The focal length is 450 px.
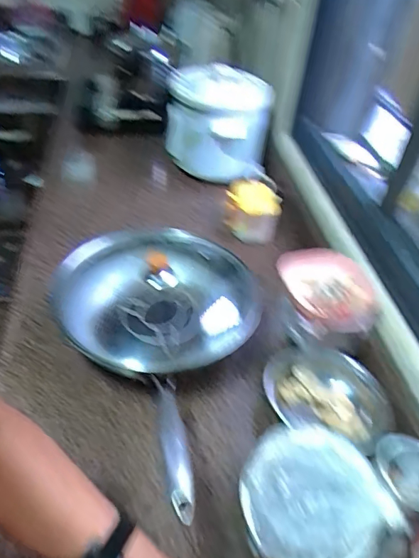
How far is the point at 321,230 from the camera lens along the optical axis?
1.01 meters

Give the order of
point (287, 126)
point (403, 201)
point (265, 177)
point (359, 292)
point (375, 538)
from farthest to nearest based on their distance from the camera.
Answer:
point (287, 126)
point (265, 177)
point (403, 201)
point (359, 292)
point (375, 538)

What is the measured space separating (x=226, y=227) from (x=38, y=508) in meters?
0.74

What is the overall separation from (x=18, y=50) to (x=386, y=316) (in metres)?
2.03

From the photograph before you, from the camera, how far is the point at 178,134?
1163 millimetres

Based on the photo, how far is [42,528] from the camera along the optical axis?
388mm

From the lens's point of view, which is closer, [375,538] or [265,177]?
[375,538]

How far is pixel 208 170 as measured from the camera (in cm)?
116.3

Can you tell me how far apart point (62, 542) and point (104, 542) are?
3.6 cm

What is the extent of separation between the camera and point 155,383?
24.48 inches

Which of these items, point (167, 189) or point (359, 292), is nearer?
point (359, 292)

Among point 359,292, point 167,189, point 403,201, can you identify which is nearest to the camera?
point 359,292

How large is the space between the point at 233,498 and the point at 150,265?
358 mm

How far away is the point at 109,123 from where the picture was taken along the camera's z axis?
138.3cm

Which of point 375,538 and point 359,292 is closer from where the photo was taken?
point 375,538

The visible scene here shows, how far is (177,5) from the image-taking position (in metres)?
1.75

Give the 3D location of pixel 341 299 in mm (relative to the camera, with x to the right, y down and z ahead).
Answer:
(204, 31, 689)

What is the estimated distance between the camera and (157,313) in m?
0.80

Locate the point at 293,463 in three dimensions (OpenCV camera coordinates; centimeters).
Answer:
(10.2, 22.3, 54.0)

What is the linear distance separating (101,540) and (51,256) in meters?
0.64

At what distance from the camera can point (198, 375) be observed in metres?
0.73

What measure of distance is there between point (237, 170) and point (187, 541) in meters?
0.86

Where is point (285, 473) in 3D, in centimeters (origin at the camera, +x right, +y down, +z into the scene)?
(8.9, 22.8, 52.3)
